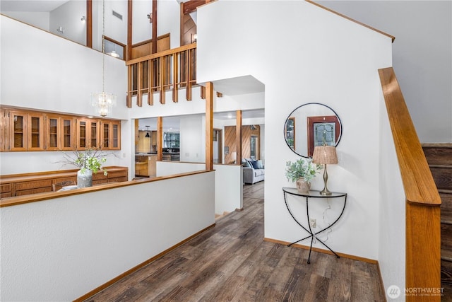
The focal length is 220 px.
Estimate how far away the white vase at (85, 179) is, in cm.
257.4
